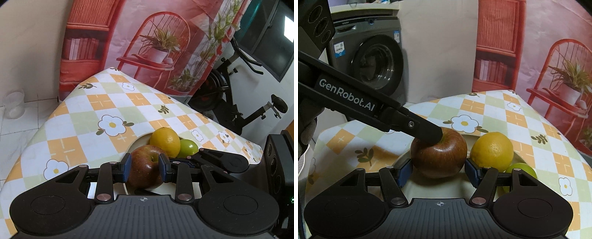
Looking at this photo, would you say the plate at column 137, row 142 is nearer to the camera than the spot at pixel column 213, row 93? Yep
Looking at this photo, would you say the spot at pixel column 133, row 31 is nearer to the camera than the spot at pixel column 158, row 74? Yep
Looking at this photo, would you say the spot at pixel column 110, row 56 is nearer to the camera than the spot at pixel column 158, row 109? Nope
Looking at this photo, what's the depth of the spot at pixel column 142, row 81, in cm? Roughly 86.3 cm
How far is the spot at pixel column 53, row 108 from where the picture was taken, in cm? Roughly 83.2 cm
How long would a straight line from the plate at column 137, row 142 to the spot at pixel column 110, row 56 be, in cm? Roughly 54.1 cm
What's the as-the-crow-flies distance from the spot at pixel column 213, row 93 to the spot at pixel column 158, row 74, in cm? Roughly 71.7 cm
